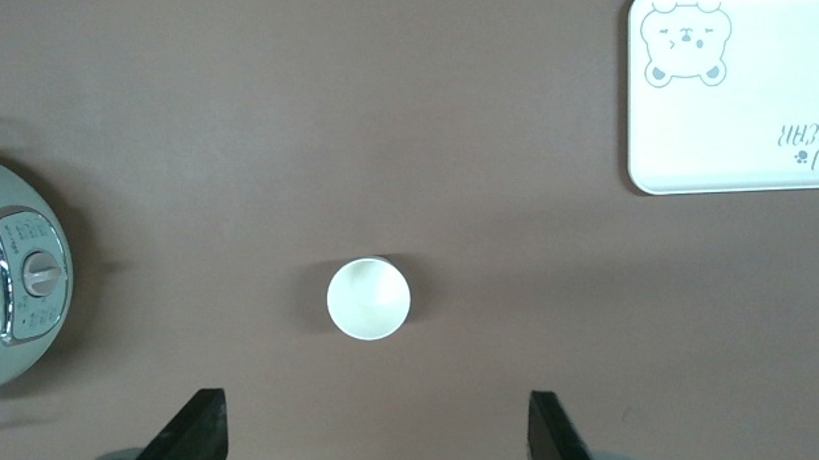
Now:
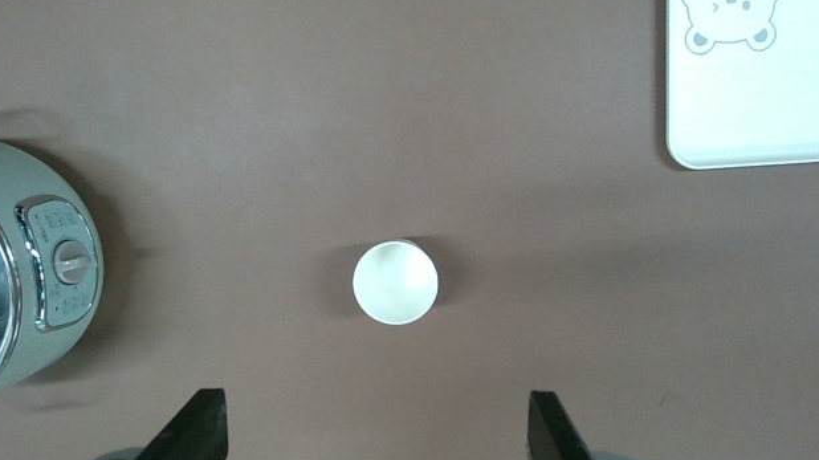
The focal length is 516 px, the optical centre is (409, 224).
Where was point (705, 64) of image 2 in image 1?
[664, 96]
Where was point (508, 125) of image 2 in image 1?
[479, 148]
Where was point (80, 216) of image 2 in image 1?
[51, 228]
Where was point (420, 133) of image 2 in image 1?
[395, 153]
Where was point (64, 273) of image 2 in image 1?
[33, 285]
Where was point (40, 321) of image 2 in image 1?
[6, 334]
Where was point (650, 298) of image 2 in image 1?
[612, 317]
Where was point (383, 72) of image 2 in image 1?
[360, 94]
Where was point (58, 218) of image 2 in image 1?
[29, 229]
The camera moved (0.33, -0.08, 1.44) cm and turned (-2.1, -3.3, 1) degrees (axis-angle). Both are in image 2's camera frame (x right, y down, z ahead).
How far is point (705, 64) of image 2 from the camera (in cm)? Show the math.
Same point in image 1: (664, 96)
Lens distortion: small
With the camera's turn undone = (664, 96) rotated by (2.1, 3.3, -1) degrees = (702, 66)
Shift in x = 702 − 705 = -3 px, too small to triangulate
Depth ≈ 52.3 cm
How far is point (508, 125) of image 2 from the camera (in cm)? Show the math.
Same point in image 1: (479, 148)
Lens distortion: small
With the camera's turn undone = (479, 148) rotated by (2.1, 3.3, -1) degrees = (509, 126)
Shift in x = 509 − 508 = 1 px, too small to triangulate
Depth ≈ 53.1 cm
